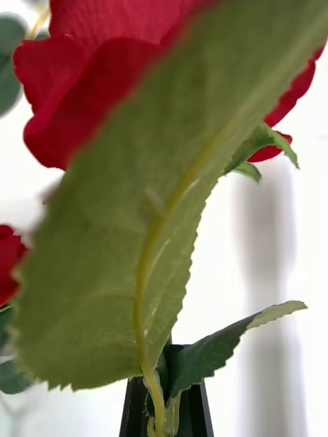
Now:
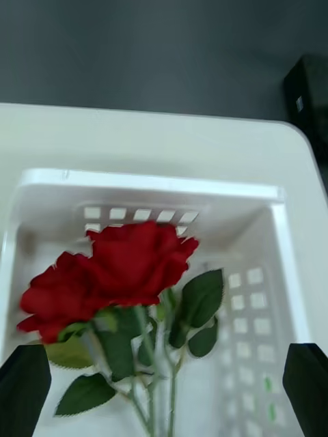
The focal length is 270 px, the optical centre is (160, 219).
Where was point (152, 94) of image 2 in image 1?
out of view
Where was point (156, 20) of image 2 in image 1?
out of view
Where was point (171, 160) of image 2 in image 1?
out of view
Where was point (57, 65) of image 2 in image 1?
out of view
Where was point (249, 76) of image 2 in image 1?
out of view
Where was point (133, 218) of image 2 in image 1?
out of view
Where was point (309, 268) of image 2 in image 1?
out of view
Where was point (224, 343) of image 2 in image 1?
out of view
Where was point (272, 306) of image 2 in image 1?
out of view
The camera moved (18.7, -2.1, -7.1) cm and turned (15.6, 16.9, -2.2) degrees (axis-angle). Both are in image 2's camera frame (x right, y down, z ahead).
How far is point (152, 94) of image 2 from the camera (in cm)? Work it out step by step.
Same point in image 1: out of view, so can't triangulate
Depth by eye ~ 132.9 cm
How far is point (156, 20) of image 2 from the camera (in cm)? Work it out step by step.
Same point in image 1: out of view, so can't triangulate
Depth by eye ~ 148.6 cm
